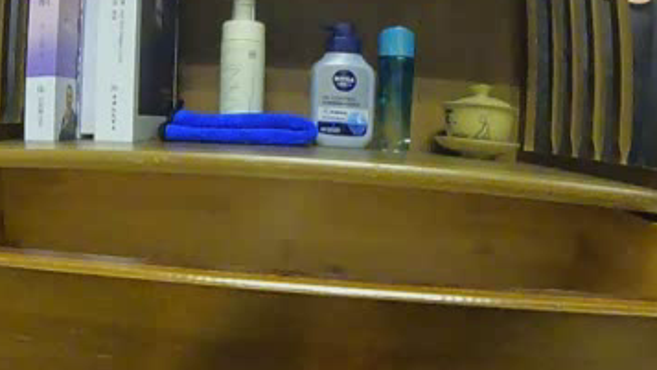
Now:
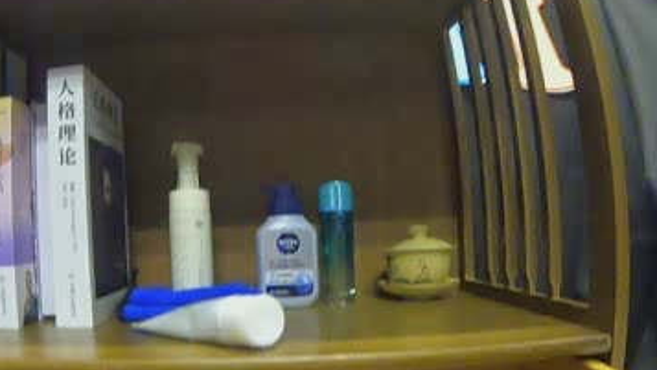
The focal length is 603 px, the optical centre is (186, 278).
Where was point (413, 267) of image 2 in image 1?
[473, 122]
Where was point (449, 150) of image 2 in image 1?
[518, 23]
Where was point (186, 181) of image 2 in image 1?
[242, 13]
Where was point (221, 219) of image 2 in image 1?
[276, 57]
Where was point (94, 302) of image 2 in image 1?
[136, 118]
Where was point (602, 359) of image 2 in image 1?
out of view
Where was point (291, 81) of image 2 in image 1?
out of view
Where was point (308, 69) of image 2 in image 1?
out of view
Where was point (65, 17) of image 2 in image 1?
out of view
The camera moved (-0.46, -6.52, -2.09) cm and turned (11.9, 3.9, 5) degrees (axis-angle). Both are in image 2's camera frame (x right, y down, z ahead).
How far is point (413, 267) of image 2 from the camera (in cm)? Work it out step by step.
In image 1: (473, 122)
Lens distortion: too large to triangulate
Estimated depth ≈ 57.9 cm
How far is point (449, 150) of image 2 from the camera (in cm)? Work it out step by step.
In image 1: (518, 23)
Lens distortion: too large to triangulate
Estimated depth ≈ 66.0 cm
